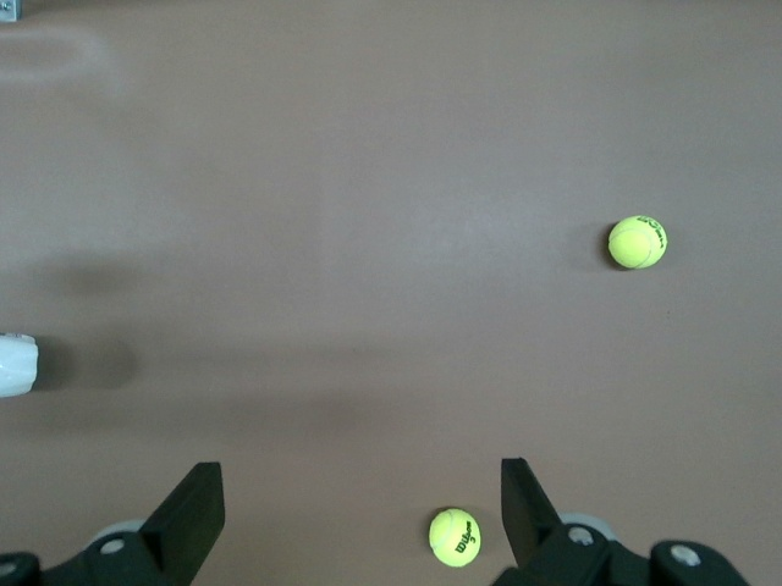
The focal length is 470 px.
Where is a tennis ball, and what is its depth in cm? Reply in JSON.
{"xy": [455, 534], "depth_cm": 60.7}
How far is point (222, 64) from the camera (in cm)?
63.3
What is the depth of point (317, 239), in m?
0.644
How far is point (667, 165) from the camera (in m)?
0.625
